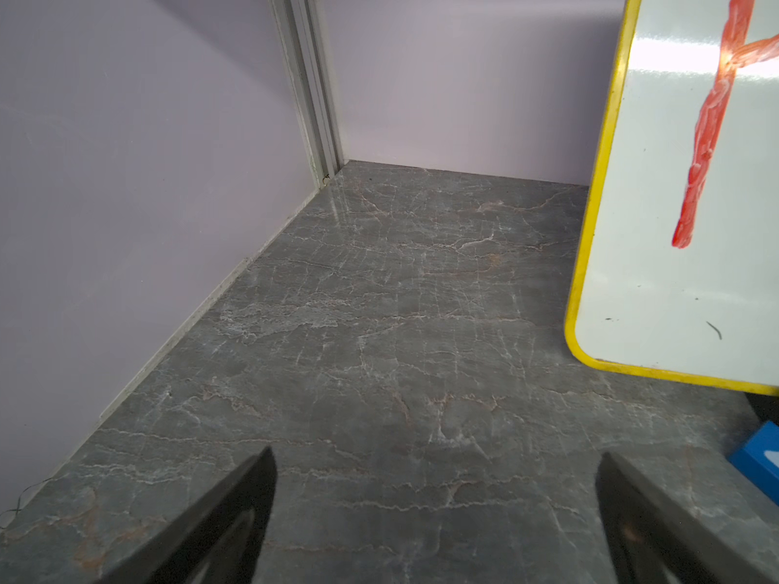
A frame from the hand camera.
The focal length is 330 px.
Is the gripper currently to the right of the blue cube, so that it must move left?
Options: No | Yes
No

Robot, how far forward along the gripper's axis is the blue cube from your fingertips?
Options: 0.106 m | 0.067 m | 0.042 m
0.042 m

